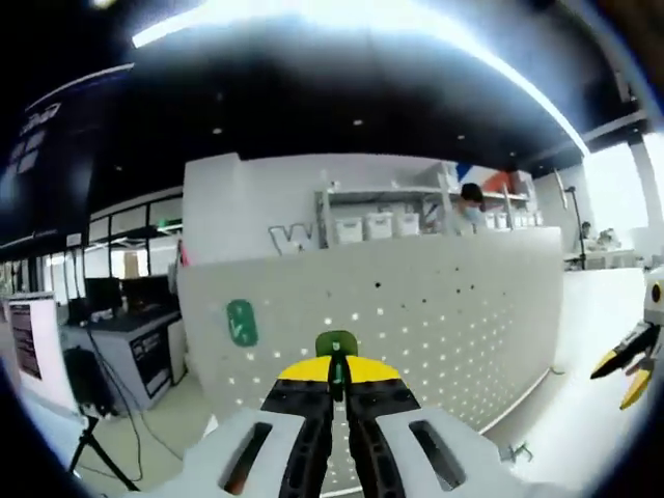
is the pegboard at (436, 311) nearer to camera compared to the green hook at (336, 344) Nope.
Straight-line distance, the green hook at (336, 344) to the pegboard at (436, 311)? It comes to 15.1 cm.
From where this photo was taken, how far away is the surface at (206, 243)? Looks like 222.7 cm.
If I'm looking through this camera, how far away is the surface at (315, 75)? Depth: 149.3 cm.
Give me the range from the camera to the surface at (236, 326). 17.6 cm from the camera.
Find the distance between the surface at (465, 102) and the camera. Its depth is about 182.6 cm.
